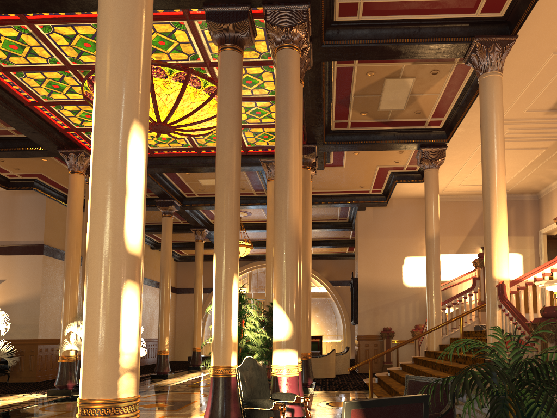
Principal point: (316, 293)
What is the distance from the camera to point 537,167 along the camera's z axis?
1426 centimetres

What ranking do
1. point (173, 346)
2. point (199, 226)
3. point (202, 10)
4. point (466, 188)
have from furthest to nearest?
point (173, 346), point (199, 226), point (466, 188), point (202, 10)

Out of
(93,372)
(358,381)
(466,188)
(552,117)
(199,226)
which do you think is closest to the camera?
(93,372)

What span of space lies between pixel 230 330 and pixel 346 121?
21.4 ft

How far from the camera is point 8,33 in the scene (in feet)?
24.8

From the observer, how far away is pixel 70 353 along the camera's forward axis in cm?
1118

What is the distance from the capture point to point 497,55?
7.38 m

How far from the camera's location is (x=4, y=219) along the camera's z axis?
15199 mm

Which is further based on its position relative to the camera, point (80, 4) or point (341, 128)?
point (341, 128)

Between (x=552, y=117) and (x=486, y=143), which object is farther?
(x=552, y=117)

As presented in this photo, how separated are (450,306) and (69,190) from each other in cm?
969

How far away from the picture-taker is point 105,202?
2958 mm

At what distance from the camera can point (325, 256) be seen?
1095 inches

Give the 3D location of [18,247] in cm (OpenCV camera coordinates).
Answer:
(-950, -147, 1509)

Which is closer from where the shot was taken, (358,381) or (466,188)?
(358,381)

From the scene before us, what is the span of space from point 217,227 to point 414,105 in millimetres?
5902

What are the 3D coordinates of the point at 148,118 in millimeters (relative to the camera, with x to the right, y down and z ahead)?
(-1155, -1184, 3214)

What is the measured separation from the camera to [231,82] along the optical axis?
261 inches

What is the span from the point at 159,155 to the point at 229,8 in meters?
6.72

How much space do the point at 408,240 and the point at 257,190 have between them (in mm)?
5760

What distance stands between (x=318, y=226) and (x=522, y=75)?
464 inches

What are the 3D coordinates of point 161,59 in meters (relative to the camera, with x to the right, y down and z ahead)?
(-2.78, -4.11, 8.33)

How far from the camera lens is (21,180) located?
14.4 m
